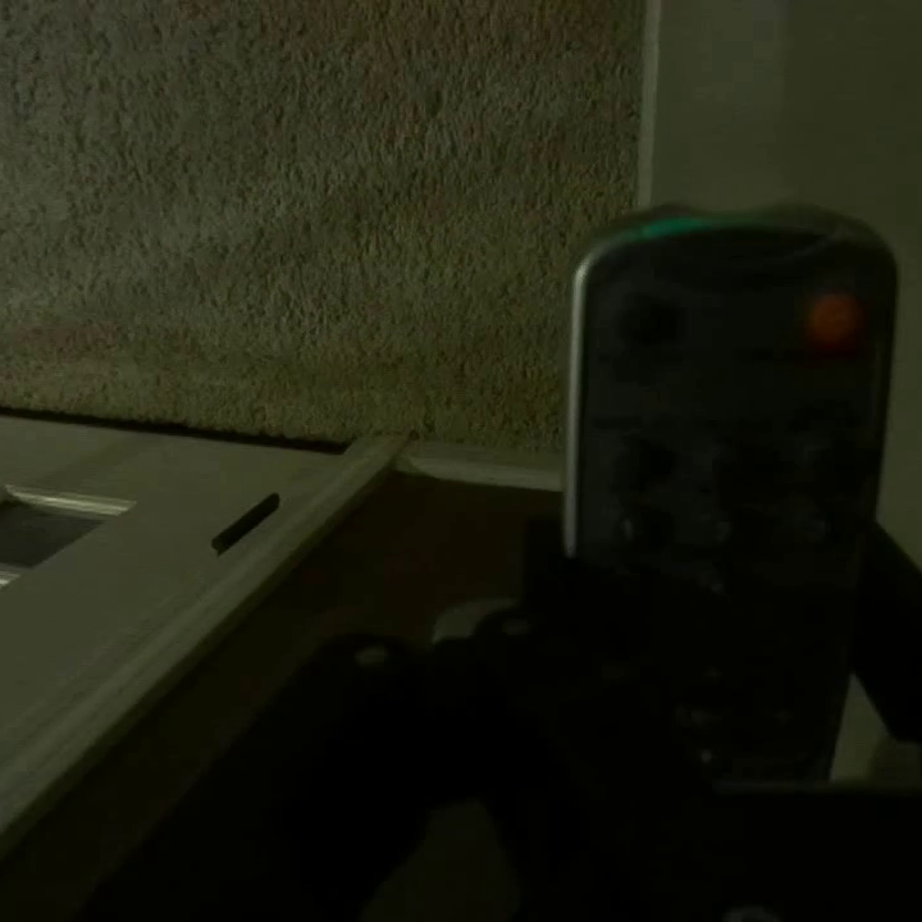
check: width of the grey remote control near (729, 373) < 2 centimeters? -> no
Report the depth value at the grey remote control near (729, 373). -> The camera is 13.4 centimeters from the grey remote control near (729, 373).
